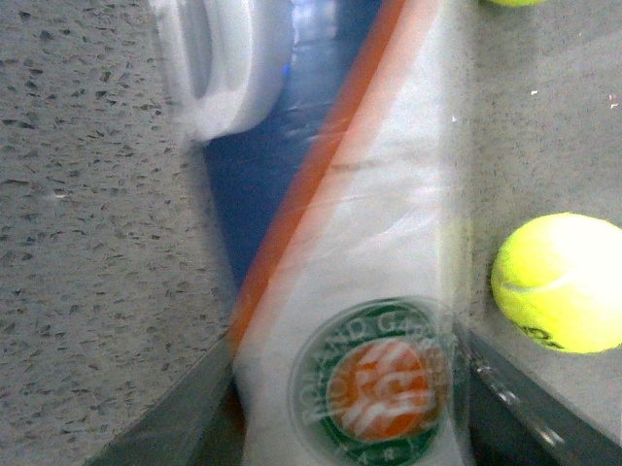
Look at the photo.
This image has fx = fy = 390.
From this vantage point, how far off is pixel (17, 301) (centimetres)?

Around 10.0 centimetres.

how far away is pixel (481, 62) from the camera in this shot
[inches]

Around 8.4 inches.

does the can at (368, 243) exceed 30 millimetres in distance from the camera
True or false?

True.

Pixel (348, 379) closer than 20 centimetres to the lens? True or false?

True.

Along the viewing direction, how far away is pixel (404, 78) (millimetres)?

Around 67 millimetres.

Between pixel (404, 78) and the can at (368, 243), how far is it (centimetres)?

Around 3.0 centimetres.

